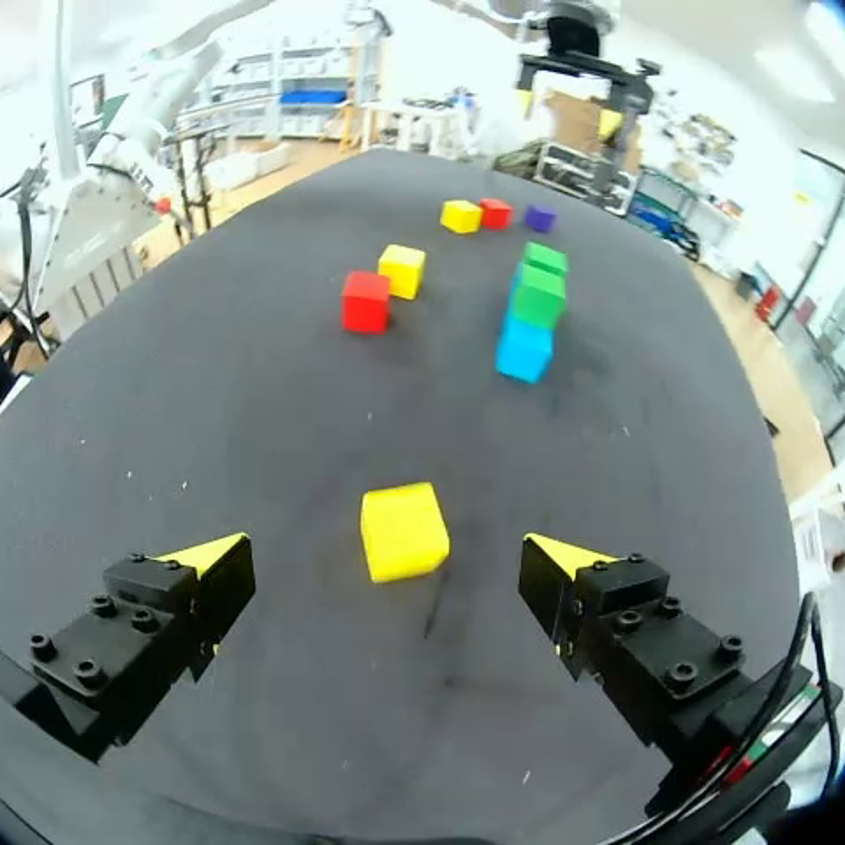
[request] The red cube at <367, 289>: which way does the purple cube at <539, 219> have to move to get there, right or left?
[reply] left
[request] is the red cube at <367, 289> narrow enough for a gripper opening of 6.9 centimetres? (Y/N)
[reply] Y
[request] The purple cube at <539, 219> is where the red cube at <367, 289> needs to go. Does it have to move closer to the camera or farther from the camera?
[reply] farther
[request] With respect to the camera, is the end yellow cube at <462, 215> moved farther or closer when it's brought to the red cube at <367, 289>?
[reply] closer
